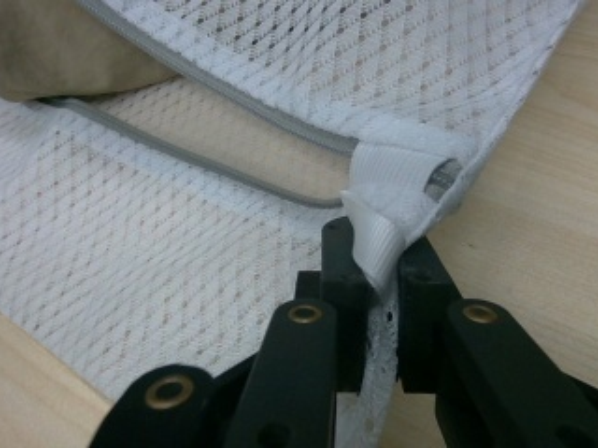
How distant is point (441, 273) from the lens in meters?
0.076

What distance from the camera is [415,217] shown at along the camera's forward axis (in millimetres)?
95

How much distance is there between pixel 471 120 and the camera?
133mm

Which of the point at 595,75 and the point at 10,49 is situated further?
the point at 10,49

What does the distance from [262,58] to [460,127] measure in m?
0.084

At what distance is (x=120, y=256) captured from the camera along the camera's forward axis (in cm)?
14.7

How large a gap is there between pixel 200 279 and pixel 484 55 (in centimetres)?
12.8

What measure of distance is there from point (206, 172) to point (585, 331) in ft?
0.449

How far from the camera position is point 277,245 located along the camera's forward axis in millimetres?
131

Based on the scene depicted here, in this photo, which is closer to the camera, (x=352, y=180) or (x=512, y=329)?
(x=512, y=329)

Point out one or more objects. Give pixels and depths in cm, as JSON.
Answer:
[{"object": "beige garment", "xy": [21, 47], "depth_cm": 17.4}]

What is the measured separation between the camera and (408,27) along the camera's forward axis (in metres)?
0.155

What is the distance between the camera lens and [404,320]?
7.5cm

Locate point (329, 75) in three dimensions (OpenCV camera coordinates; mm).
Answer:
(12, -59, 159)

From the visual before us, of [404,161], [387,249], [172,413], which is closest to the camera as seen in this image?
[172,413]

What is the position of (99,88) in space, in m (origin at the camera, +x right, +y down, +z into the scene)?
(-0.087, -0.059, 0.184)

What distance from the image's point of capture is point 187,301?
12.6 centimetres

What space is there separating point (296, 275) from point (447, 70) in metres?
0.095
